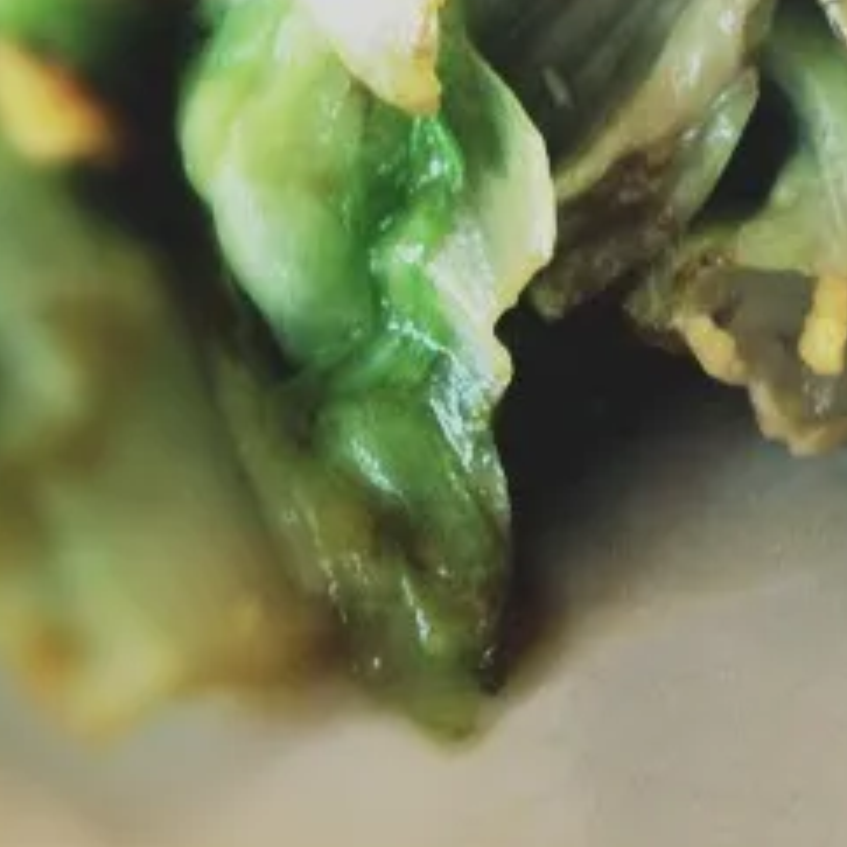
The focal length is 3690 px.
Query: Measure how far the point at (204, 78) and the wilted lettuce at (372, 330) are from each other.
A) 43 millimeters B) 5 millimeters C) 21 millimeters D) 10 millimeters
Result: C
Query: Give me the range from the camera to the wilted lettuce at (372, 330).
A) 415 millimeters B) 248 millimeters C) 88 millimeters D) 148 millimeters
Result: B
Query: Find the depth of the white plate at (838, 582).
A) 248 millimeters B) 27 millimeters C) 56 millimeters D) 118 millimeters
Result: A
